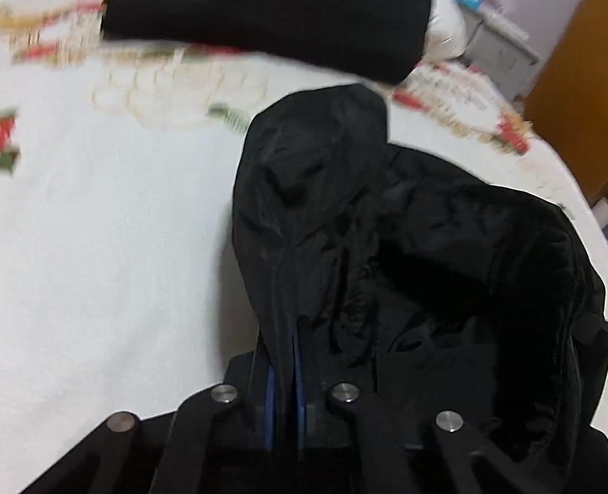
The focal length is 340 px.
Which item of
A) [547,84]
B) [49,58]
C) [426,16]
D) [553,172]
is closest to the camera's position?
[49,58]

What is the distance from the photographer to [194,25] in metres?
0.361

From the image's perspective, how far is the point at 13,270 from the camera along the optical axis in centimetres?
15.6

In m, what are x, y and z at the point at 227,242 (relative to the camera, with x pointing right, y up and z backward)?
(-0.052, 0.003, -0.225)

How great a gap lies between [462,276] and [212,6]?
436 mm

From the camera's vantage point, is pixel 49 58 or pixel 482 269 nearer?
pixel 482 269

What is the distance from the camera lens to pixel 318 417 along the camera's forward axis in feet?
0.248

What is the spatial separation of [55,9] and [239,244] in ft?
2.442

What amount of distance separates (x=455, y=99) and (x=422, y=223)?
0.539 metres

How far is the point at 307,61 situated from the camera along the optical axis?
1.433 feet

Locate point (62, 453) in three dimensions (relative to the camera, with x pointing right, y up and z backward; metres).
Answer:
(-0.121, -0.108, -0.113)

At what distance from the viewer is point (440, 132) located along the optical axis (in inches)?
17.96

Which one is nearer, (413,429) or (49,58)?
(413,429)

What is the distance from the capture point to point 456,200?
0.189m

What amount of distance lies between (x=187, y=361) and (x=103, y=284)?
7.1 cm

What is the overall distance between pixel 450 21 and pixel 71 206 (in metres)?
0.923

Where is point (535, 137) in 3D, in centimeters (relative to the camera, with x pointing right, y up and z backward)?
(57.6, 26.3, -64.9)

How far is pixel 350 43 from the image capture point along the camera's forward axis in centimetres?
42.6

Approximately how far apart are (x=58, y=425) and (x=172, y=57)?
416 mm

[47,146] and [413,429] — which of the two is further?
[47,146]

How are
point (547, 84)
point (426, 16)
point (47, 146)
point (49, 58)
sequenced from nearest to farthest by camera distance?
point (47, 146) < point (49, 58) < point (426, 16) < point (547, 84)

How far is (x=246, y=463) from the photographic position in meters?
0.066

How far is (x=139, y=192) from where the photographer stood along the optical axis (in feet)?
0.738
